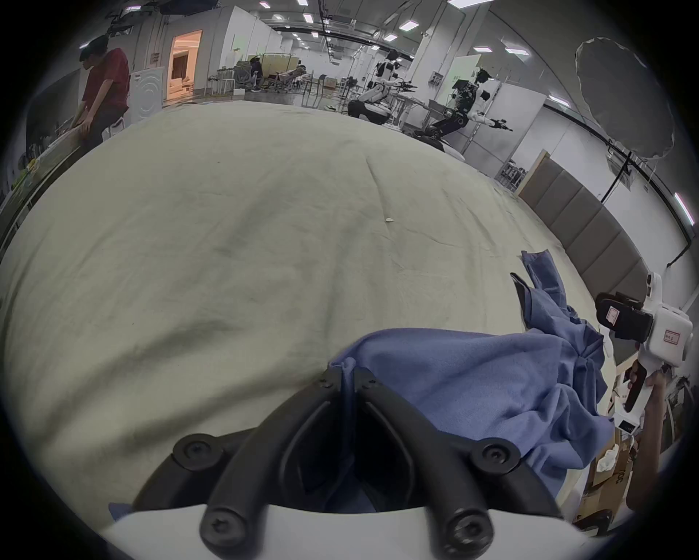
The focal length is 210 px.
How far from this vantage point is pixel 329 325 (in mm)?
120

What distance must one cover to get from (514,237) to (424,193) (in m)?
0.247

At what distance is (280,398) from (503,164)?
3153 millimetres

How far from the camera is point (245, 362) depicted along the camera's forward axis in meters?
0.091

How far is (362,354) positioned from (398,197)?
21.3 centimetres

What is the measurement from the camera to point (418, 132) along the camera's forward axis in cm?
205.9

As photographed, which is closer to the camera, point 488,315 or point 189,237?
point 189,237

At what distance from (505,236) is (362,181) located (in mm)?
304

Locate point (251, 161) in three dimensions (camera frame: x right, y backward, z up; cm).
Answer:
(-12.5, -21.5, 15.1)

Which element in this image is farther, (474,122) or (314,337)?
(474,122)

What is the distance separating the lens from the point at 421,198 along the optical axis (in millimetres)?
278

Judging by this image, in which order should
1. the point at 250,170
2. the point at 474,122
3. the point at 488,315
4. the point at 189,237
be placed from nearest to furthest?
the point at 189,237, the point at 488,315, the point at 250,170, the point at 474,122

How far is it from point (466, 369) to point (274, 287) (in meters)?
0.139

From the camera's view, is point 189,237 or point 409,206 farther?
point 409,206

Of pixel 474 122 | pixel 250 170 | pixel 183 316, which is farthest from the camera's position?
pixel 474 122

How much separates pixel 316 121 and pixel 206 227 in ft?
1.671

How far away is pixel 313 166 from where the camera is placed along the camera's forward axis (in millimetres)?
242

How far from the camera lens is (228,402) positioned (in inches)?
3.08

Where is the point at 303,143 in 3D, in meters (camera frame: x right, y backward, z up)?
(-0.079, -0.297, 0.235)

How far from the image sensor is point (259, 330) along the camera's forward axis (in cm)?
10.4

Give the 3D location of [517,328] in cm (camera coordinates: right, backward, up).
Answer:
(17.7, -16.8, -5.0)

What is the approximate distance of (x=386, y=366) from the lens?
110 mm

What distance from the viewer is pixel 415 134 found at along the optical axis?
2.094 m
